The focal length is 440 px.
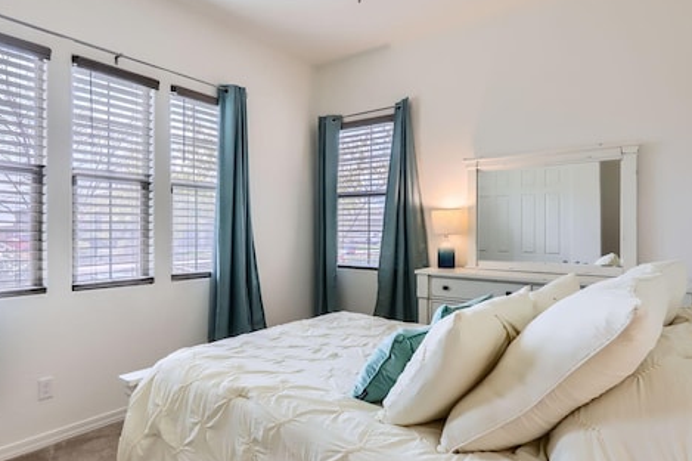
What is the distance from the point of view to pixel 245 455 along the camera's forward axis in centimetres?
135

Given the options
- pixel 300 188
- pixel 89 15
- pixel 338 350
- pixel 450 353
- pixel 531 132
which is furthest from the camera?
pixel 300 188

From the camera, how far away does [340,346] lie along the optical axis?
2.04 m

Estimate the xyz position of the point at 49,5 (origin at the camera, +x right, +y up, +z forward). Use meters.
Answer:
(-1.68, 1.28, 2.37)

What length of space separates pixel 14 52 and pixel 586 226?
363 cm

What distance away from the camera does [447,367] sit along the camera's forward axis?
1.19 m

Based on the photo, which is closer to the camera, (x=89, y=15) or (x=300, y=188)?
(x=89, y=15)

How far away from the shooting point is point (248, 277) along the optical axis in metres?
3.44

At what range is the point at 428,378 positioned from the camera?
1213 millimetres

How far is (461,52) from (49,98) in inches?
115

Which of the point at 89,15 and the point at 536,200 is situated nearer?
the point at 89,15

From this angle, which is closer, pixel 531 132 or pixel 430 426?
pixel 430 426

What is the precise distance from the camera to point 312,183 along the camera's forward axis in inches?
168

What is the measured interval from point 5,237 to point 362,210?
2722 mm

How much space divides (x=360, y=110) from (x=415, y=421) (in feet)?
10.6

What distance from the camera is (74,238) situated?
2.48m

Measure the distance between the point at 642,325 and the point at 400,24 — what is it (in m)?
3.12

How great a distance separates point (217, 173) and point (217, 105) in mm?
530

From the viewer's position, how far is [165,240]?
2975mm

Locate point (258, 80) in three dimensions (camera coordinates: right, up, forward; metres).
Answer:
(-0.75, 1.27, 3.73)

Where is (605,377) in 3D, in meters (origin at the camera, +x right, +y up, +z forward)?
(0.55, -0.32, 1.02)

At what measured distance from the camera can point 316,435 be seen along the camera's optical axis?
1245mm

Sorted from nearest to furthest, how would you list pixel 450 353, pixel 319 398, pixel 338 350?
pixel 450 353 → pixel 319 398 → pixel 338 350
